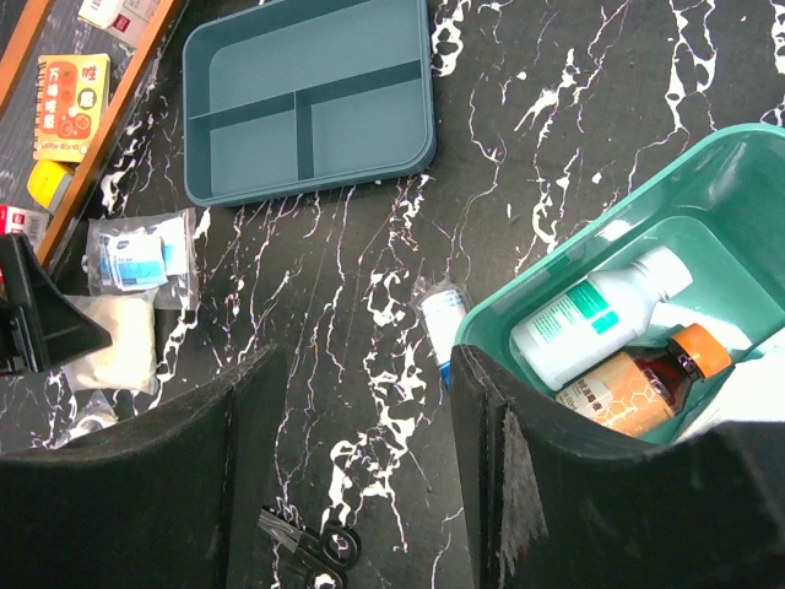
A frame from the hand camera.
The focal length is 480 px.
1. Which side of the white bottle at pixel x=584, y=325, left or right from the camera's view, can a gripper come in from sideways with no risk of bumping the orange cap at pixel x=707, y=352?
Left.
2. Pushing the white bottle at pixel x=584, y=325 over toward the orange cap at pixel x=707, y=352: right or left, camera view?
Right.
